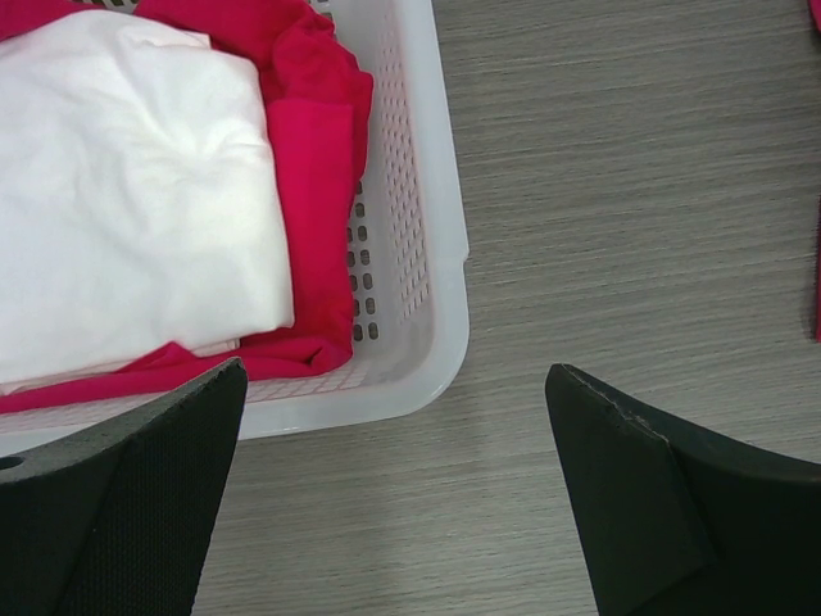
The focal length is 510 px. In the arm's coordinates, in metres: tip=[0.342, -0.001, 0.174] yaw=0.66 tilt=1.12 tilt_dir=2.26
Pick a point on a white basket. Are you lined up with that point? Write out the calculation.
White basket: pixel (406, 231)
Spot straight below the gripper: (408, 388)
Error right in the picture ≈ -0.002 m
Error up in the picture ≈ 0.082 m
Picture right, in the arm's axes = (cos(yaw), sin(yaw)) = (cos(0.66), sin(0.66)) = (0.790, 0.613)
Picture up, in the arm's axes = (-sin(yaw), cos(yaw)) = (-0.613, 0.790)
Move = error right * picture right + error up * picture up = -0.002 * (0.790, 0.613) + 0.082 * (-0.613, 0.790) = (-0.052, 0.064) m
Target = tip + move = (0.342, -0.001) + (-0.052, 0.064) = (0.290, 0.063) m
Distance to move = sqrt((-0.052)^2 + 0.064^2) = 0.082 m
Lined up (within 0.02 m)? 0.082 >= 0.02, so no
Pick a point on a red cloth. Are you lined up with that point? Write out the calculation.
Red cloth: pixel (317, 93)
Spot straight below the gripper: (408, 388)
Error right in the picture ≈ -0.055 m
Error up in the picture ≈ 0.173 m
Picture right, in the arm's axes = (cos(yaw), sin(yaw)) = (cos(0.66), sin(0.66)) = (0.790, 0.613)
Picture up, in the arm's axes = (-sin(yaw), cos(yaw)) = (-0.613, 0.790)
Move = error right * picture right + error up * picture up = -0.055 * (0.790, 0.613) + 0.173 * (-0.613, 0.790) = (-0.149, 0.103) m
Target = tip + move = (0.342, -0.001) + (-0.149, 0.103) = (0.193, 0.102) m
Distance to move = sqrt((-0.149)^2 + 0.103^2) = 0.181 m
Lined up (within 0.02 m)? 0.181 >= 0.02, so no
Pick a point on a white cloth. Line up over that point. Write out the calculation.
White cloth: pixel (144, 230)
Spot straight below the gripper: (408, 388)
Error right in the picture ≈ -0.141 m
Error up in the picture ≈ 0.086 m
Picture right, in the arm's axes = (cos(yaw), sin(yaw)) = (cos(0.66), sin(0.66)) = (0.790, 0.613)
Picture up, in the arm's axes = (-sin(yaw), cos(yaw)) = (-0.613, 0.790)
Move = error right * picture right + error up * picture up = -0.141 * (0.790, 0.613) + 0.086 * (-0.613, 0.790) = (-0.164, -0.018) m
Target = tip + move = (0.342, -0.001) + (-0.164, -0.018) = (0.178, -0.019) m
Distance to move = sqrt((-0.164)^2 + (-0.018)^2) = 0.165 m
Lined up to begin with (within 0.02 m)? 0.165 >= 0.02, so no
